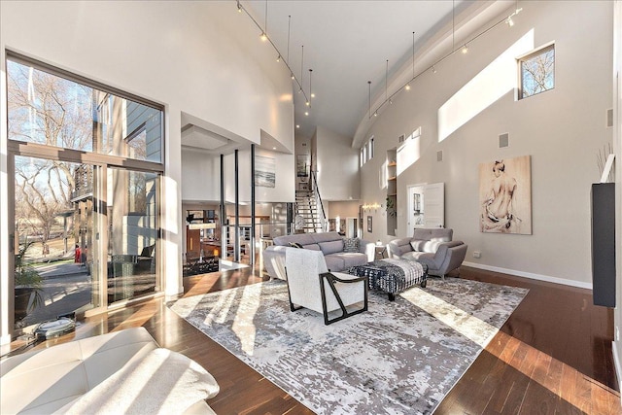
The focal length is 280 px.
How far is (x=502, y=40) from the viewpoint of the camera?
6277 millimetres

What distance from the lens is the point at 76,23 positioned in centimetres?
343

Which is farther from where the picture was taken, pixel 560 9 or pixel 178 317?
pixel 560 9

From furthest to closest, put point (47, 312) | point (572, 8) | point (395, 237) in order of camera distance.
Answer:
point (395, 237), point (572, 8), point (47, 312)

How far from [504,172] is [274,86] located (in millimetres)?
6453

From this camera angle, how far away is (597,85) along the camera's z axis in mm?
4887

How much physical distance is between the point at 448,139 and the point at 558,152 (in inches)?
99.4

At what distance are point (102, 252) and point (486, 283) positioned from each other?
6.47 metres

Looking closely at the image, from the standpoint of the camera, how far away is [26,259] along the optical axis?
327 cm

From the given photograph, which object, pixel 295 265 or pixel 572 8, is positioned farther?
pixel 572 8

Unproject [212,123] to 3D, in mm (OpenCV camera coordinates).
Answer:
(-1946, -1649, 5598)

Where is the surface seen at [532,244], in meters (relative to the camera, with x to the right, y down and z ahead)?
(4.54, 0.76, 5.82)

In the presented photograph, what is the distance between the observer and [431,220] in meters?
8.09

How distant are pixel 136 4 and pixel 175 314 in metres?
4.45

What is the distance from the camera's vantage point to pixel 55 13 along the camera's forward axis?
3.24m

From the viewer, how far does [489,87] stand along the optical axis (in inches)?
258

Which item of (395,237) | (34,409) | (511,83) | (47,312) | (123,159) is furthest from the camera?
(395,237)

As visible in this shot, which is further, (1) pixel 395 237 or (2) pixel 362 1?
(1) pixel 395 237

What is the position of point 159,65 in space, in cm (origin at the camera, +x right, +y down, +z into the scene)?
(-238, -224, 448)

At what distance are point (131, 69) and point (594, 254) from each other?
19.3 ft

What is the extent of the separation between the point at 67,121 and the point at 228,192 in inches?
226

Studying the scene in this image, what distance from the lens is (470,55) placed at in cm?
698

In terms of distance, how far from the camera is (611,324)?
3377 millimetres
